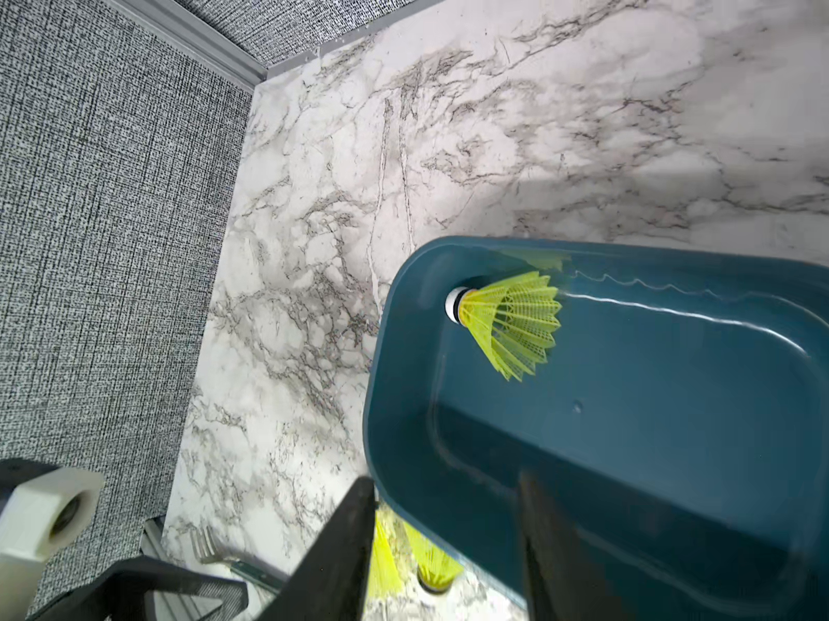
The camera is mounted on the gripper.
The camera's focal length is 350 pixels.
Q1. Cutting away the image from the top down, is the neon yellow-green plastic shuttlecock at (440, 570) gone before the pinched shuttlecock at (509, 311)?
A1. no

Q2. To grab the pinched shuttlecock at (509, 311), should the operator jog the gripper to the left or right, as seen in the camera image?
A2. right

